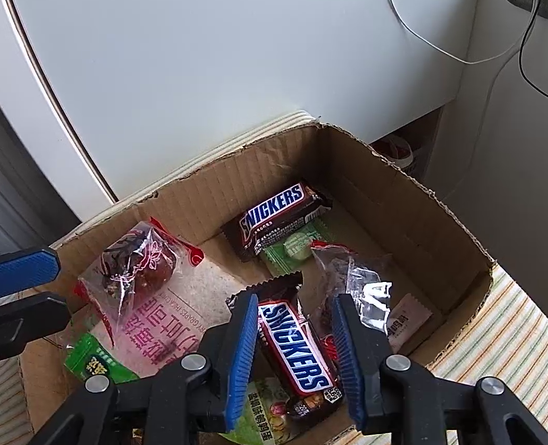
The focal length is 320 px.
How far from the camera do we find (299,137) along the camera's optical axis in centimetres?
22.8

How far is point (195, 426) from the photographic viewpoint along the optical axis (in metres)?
0.061

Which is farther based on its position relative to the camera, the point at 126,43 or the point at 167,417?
the point at 126,43

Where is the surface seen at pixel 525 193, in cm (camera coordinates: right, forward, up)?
(48.2, 47.4, 5.5)

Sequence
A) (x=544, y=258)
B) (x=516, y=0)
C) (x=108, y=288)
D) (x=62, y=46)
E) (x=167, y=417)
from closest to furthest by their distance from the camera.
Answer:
(x=167, y=417) → (x=108, y=288) → (x=62, y=46) → (x=516, y=0) → (x=544, y=258)

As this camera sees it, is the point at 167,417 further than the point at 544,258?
No

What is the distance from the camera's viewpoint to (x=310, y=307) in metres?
0.176

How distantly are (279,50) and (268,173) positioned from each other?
0.478ft

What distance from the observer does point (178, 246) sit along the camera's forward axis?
17.2cm

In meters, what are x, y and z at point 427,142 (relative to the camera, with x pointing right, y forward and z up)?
(0.346, 0.650, 0.183)

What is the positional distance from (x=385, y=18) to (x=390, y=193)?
271mm

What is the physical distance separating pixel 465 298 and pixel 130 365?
190 millimetres

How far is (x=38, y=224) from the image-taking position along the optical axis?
38.0 centimetres

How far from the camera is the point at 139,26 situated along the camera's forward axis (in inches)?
7.90

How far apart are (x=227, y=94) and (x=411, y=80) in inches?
12.09

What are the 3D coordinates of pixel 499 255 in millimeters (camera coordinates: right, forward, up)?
(521, 602, -78)

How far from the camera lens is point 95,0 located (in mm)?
165

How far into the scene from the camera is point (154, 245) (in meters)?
0.164

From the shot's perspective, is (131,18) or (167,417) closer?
(167,417)

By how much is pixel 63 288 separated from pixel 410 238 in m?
0.248

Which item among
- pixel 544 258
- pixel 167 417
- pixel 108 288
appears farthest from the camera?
pixel 544 258

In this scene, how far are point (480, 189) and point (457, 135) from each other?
0.127m

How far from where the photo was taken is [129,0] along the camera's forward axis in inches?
7.12
